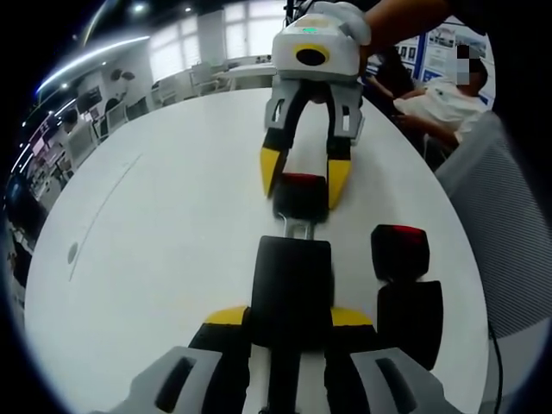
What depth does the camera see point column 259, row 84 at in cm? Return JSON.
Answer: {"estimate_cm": 176.1}
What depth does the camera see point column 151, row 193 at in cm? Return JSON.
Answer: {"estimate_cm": 20.5}
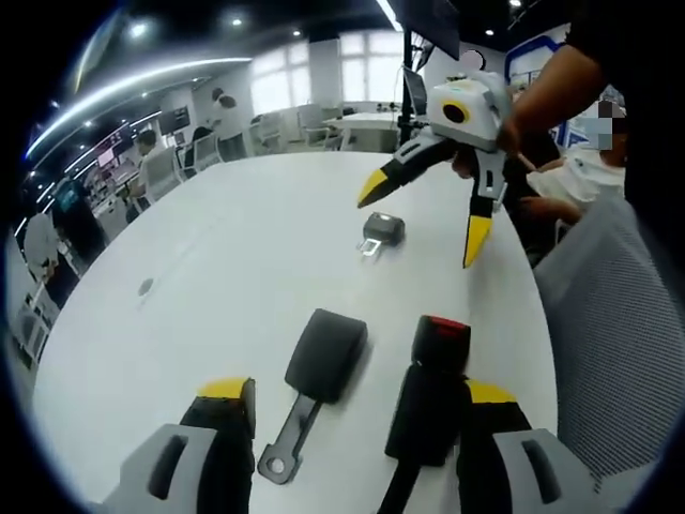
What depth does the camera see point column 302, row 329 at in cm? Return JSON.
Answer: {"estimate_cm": 22.5}
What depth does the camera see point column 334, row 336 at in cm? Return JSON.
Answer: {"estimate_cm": 18.5}
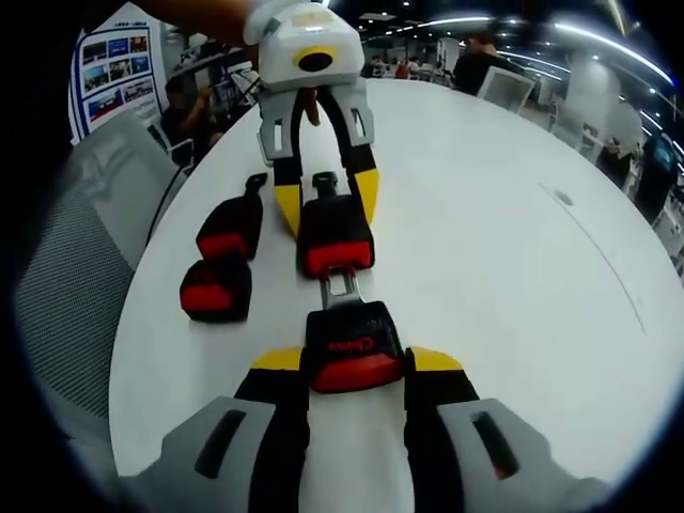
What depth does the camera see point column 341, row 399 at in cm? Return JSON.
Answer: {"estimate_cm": 10.4}
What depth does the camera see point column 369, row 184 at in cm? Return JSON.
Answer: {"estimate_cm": 17.9}
